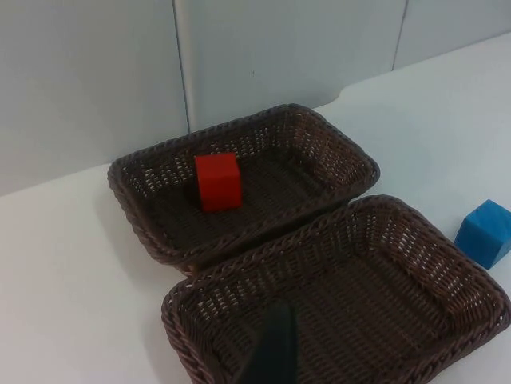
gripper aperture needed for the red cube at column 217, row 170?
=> 4.8cm
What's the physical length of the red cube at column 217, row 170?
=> 6.8cm
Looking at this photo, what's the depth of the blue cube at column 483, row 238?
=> 54.8cm
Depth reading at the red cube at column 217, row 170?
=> 58.1cm
